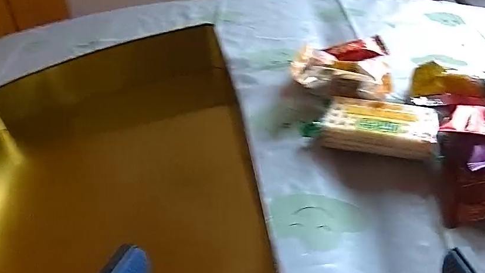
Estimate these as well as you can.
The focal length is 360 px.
- Shifting my gaze from the cracker pack at (x=379, y=125) to the dark red packet at (x=484, y=202) in this shot, do my eyes move right or left?
- Right.
- As the camera sees it, on which side, left or right, is the cracker pack at (x=379, y=125) free to be touched without a sideways swipe also catching the dark red packet at (x=484, y=202)?
- Left.
- Cropping away the upper part of the picture bit by bit, which of the dark red packet at (x=484, y=202) or the cracker pack at (x=379, y=125) is the last to remain?
- The dark red packet.
- If the photo were mistakenly rotated 180 degrees and then flipped top-to-bottom, which side of centre would the gold-lined empty tin at (x=109, y=178) be on, left or right?
- Right.
- If you ran np.flipud on the photo, which side would the gold-lined empty tin at (x=109, y=178) appear on, right or left?
- Left.
